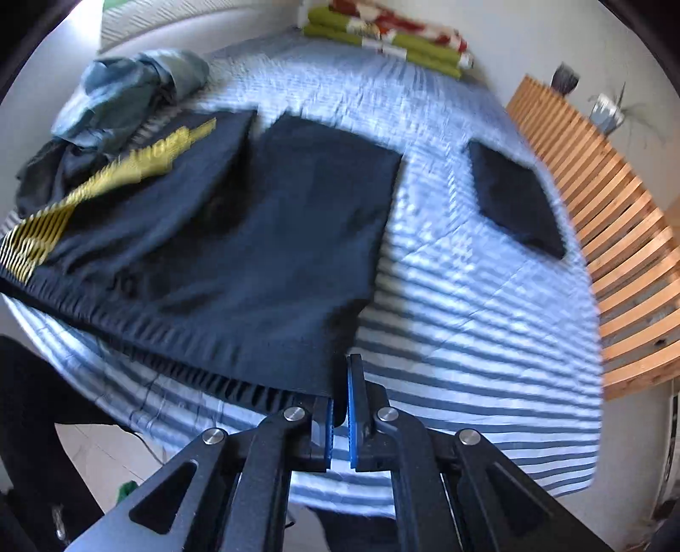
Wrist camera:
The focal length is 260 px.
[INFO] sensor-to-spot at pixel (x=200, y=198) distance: 0.267 m.
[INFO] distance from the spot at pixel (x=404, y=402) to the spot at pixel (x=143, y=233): 0.347 m.
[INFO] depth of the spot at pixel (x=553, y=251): 0.368 m.
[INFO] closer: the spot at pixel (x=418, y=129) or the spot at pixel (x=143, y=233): The spot at pixel (x=143, y=233).
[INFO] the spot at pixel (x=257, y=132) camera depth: 0.369 m.
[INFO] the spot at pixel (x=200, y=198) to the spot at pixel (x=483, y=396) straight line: 0.399 m.
